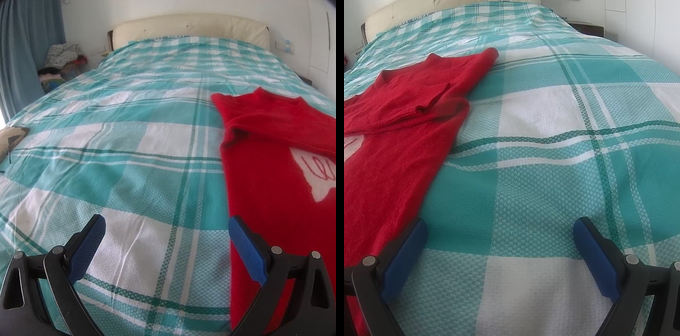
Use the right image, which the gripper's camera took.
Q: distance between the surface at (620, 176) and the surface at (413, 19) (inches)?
It's about 67.3 in.
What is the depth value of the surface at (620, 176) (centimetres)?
Close to 11.5 cm.
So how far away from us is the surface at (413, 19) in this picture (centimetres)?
Roughly 102.5 cm.
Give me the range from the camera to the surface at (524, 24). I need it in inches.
The depth is 29.2 in.
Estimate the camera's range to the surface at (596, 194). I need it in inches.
4.4 in or so.
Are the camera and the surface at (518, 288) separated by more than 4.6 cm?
Yes.
